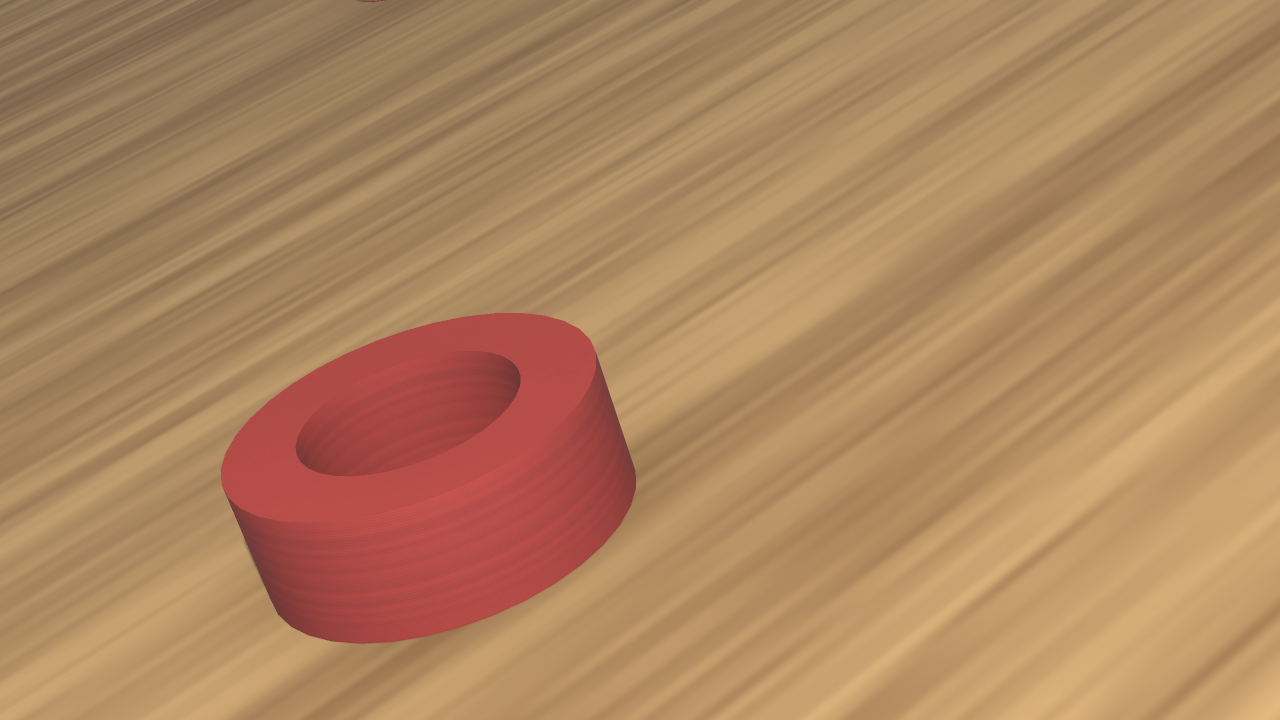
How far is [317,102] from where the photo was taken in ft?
1.68

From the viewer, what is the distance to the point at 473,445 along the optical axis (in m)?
0.30

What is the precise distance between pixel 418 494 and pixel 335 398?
3.8 cm

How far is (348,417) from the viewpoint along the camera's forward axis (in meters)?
0.33

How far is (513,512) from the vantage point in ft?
0.98

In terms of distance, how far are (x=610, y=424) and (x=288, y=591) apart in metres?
0.05

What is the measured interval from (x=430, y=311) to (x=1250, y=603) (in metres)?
0.17

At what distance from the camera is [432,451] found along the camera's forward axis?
339 mm

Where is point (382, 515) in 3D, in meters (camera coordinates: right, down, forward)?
(-0.032, 0.019, 0.295)

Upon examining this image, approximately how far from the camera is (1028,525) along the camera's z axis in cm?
28.6

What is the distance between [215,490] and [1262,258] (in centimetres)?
15.8

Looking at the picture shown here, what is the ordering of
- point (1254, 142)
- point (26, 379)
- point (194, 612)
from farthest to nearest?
1. point (26, 379)
2. point (1254, 142)
3. point (194, 612)

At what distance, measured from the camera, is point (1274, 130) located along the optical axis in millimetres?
363

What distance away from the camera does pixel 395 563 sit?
0.978 ft

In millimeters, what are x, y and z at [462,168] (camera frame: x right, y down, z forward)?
(-34, -37, 451)

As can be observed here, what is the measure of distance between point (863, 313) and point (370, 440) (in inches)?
2.95

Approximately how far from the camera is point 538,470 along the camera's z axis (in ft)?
0.98

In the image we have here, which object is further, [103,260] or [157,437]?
[103,260]

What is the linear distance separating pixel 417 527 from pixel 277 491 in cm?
2.4

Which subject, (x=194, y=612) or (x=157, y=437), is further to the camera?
(x=157, y=437)

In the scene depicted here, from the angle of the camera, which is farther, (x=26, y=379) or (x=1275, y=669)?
(x=26, y=379)

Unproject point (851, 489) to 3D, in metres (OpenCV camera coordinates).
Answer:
(0.027, 0.017, 0.305)

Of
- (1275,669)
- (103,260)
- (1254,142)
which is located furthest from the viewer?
(103,260)
